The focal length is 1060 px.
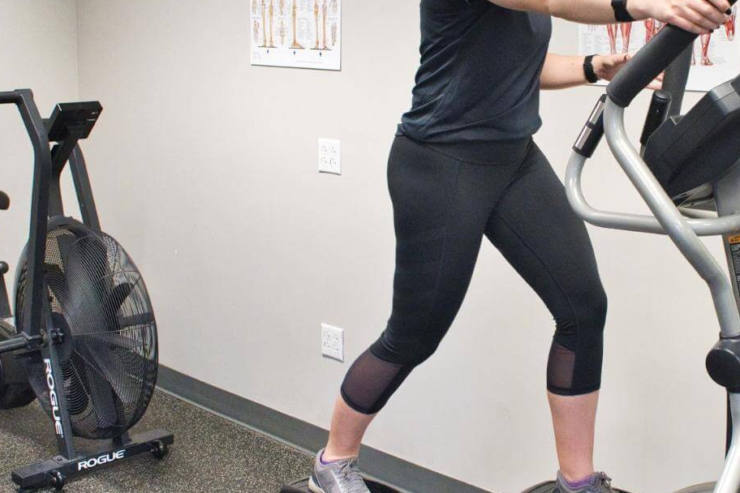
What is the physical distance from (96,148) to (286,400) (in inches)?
56.9

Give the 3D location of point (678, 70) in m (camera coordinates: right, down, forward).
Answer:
(0.49, -0.28, 1.64)

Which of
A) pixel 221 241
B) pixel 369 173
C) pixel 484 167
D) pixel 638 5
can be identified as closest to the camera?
pixel 638 5

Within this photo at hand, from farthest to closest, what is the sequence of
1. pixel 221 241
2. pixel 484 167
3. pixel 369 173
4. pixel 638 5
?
pixel 221 241 → pixel 369 173 → pixel 484 167 → pixel 638 5

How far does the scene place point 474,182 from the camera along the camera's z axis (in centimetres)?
210

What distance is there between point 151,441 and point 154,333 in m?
0.48

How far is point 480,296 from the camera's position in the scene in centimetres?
301

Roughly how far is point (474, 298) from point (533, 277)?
32.9 inches

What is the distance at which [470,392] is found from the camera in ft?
10.1

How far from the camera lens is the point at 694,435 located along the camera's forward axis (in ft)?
8.20

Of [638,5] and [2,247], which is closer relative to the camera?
[638,5]

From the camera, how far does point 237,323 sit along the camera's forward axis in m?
3.88

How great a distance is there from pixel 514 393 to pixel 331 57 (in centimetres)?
118

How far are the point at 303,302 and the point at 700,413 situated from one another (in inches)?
58.8

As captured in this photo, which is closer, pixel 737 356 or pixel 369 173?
pixel 737 356

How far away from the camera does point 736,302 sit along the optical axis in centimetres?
160

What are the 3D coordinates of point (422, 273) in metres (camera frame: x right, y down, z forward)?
(0.11, 0.05, 2.16)

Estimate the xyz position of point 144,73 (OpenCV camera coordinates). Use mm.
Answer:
(-839, -658, 4140)

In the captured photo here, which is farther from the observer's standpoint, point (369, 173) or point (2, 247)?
point (2, 247)

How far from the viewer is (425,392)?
3.19 metres

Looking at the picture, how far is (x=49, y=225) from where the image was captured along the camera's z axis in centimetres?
340

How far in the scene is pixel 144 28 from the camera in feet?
13.5

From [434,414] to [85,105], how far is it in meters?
1.42
